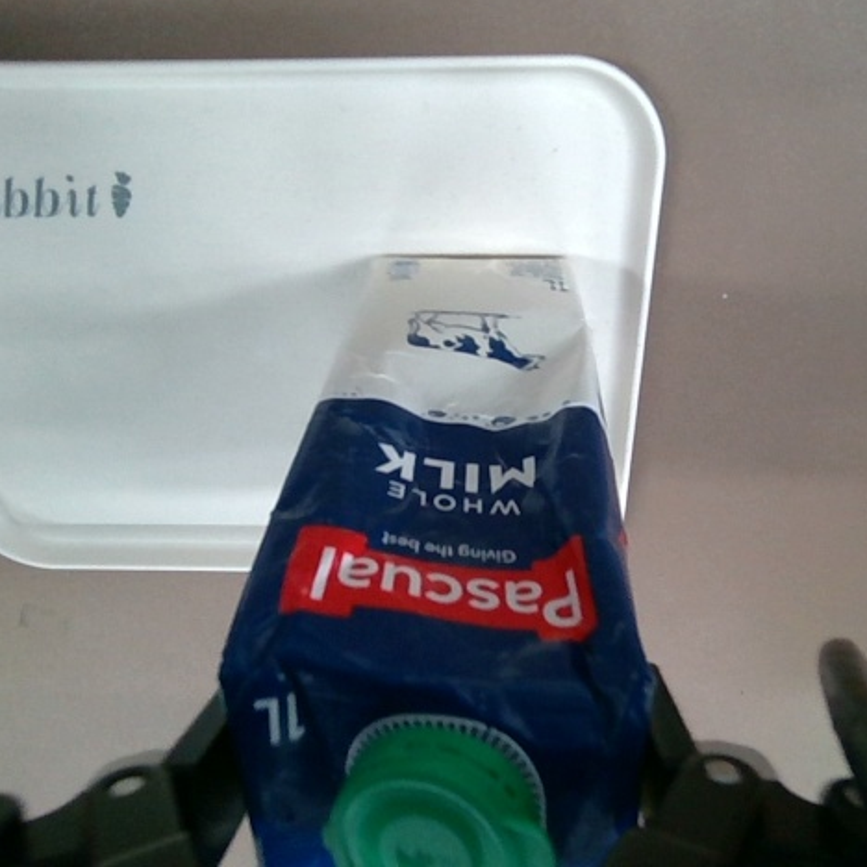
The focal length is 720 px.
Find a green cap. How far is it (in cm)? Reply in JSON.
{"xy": [434, 793], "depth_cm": 10.6}
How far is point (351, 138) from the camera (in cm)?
24.1
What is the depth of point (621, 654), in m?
0.12
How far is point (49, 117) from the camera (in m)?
0.24
